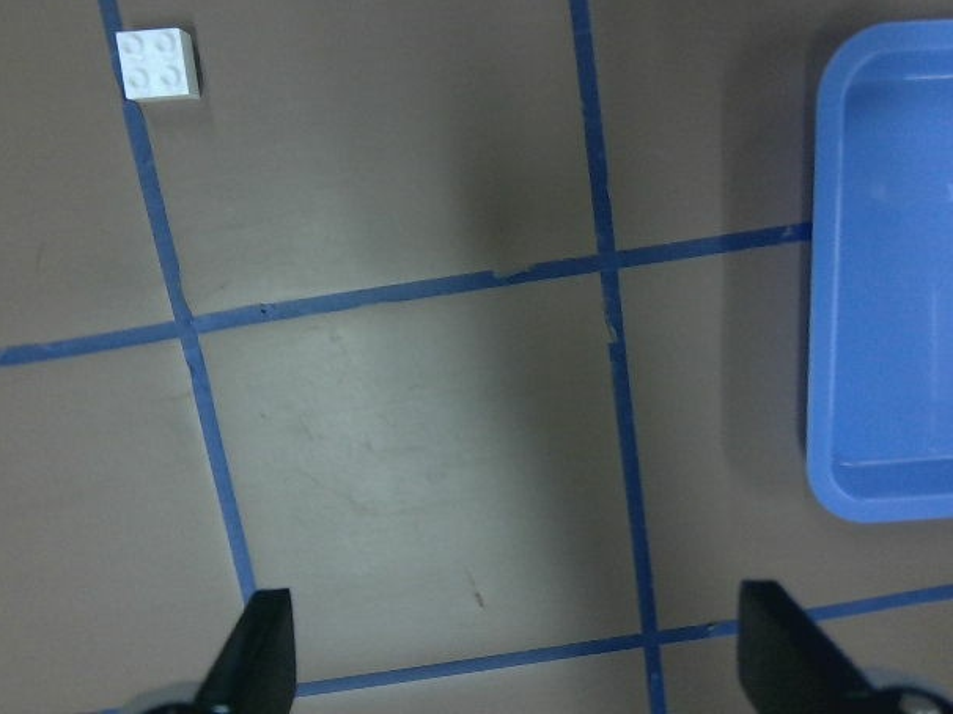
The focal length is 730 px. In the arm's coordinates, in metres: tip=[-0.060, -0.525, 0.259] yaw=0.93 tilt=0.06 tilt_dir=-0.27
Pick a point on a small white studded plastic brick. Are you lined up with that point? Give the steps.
Small white studded plastic brick: pixel (158, 57)
Where the gripper would land: (468, 362)
Offset right in the image ≈ -0.154 m
Offset up in the image ≈ 0.166 m
Image right, in the arm's axes = (cos(yaw), sin(yaw)) = (cos(0.93), sin(0.93)) = (0.598, 0.802)
Image up, in the arm's axes = (-sin(yaw), cos(yaw)) = (-0.802, 0.598)
Move = offset right · image right + offset up · image up = -0.154 · (0.598, 0.802) + 0.166 · (-0.802, 0.598) = (-0.225, -0.024) m
Goal = tip + move = (-0.060, -0.525) + (-0.225, -0.024) = (-0.285, -0.549) m
Distance to move = √((-0.225)² + (-0.024)²) = 0.226 m
Lined up (within 0.02 m)? 0.226 ≥ 0.02, so no
